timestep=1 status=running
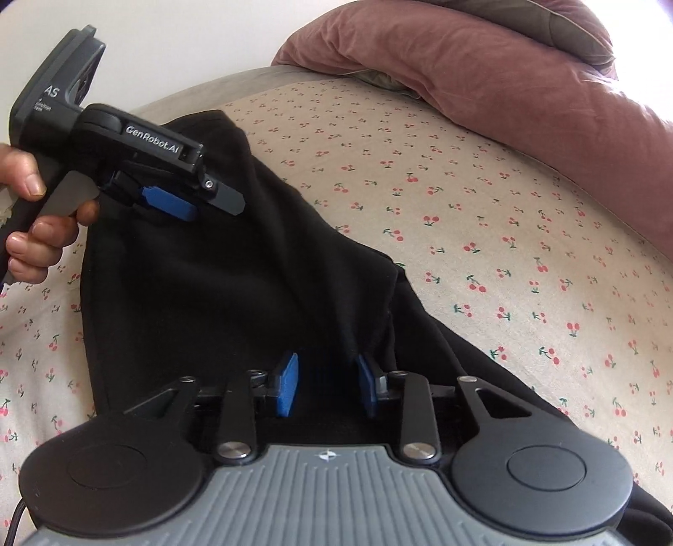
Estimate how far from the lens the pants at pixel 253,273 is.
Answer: 203 millimeters
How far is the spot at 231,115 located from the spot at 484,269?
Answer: 435 millimeters
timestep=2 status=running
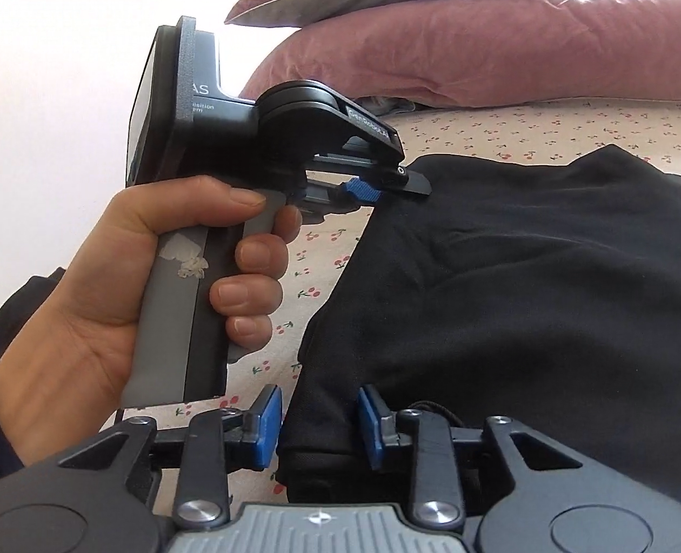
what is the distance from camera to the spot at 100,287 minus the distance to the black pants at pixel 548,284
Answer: -35 millimeters
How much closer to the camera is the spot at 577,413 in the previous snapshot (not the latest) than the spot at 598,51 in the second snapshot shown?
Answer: 239 millimeters
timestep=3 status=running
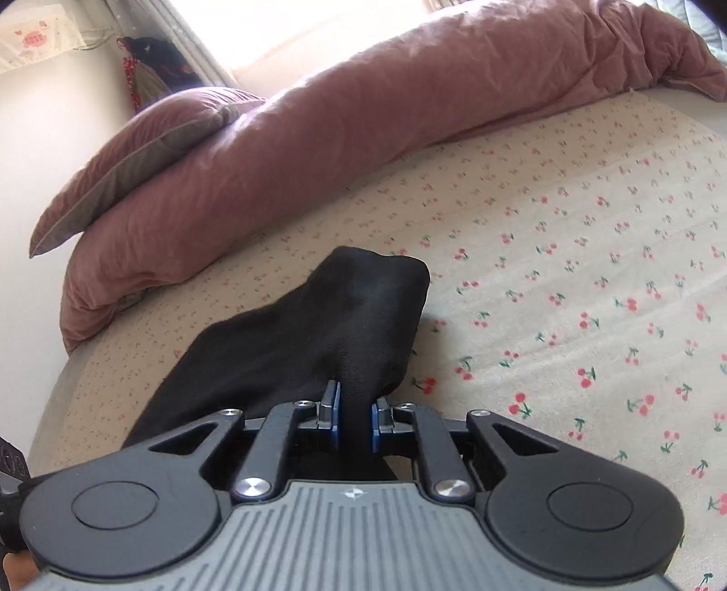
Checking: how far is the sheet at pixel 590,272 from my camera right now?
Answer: 207 millimeters
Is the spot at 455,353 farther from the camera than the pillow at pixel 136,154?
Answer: no
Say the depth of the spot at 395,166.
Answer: 473 millimeters
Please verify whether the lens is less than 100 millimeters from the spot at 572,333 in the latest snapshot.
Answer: no
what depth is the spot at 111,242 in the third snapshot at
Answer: 510 millimeters
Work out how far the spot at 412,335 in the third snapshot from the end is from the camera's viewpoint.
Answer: 149 millimeters
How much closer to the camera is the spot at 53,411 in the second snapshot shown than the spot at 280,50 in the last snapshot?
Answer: 1586 millimeters
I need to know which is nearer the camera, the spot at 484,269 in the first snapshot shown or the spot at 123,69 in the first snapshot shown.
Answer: the spot at 484,269 in the first snapshot shown
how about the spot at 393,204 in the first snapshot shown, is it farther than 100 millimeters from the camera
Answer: yes
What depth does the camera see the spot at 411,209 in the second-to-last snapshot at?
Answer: 249 millimeters
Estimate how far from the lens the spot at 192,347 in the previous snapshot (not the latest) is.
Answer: 151 millimeters
